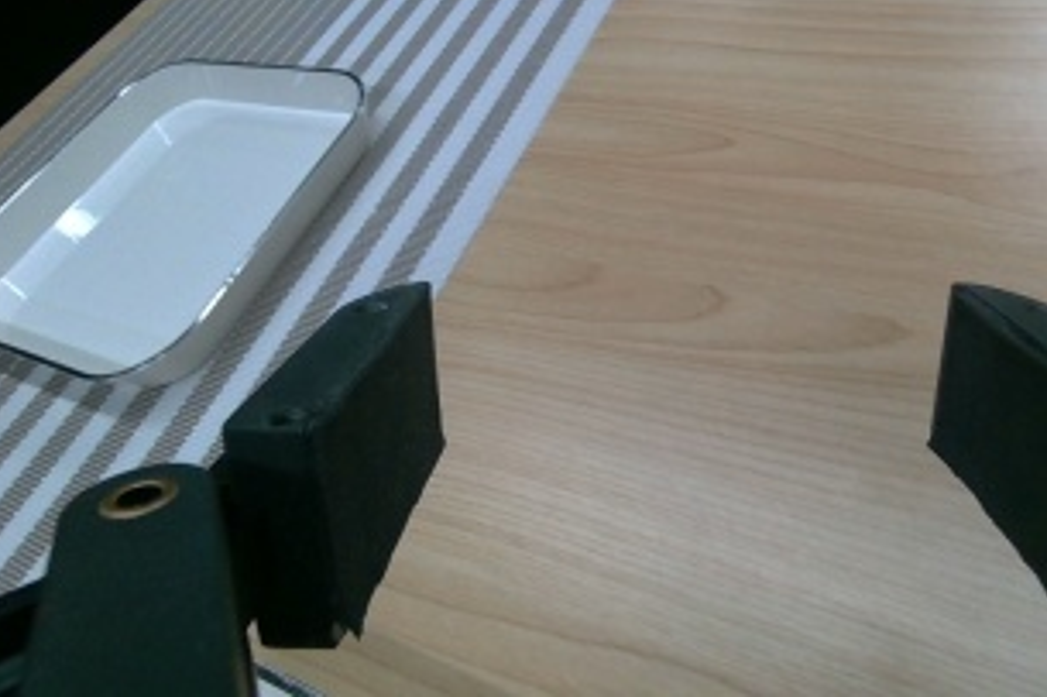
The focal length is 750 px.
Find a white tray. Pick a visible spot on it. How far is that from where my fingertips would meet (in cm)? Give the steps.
Where the fingertips would meet: pixel (685, 328), depth ≈ 11.2 cm
White tray: pixel (104, 276), depth ≈ 29.9 cm
Forward = object depth − fingertip depth = 29.9 − 11.2 = 18.7 cm
Right of the fingertips ≈ -21.9 cm
Down from the fingertips ≈ -1.0 cm
Distance = √(forward² + right² + down²) = √(18.7² + (-21.9)² + (-1.0)²) = 28.8 cm
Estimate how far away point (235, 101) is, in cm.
35.4
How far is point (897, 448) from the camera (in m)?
0.18
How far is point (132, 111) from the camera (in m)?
0.35
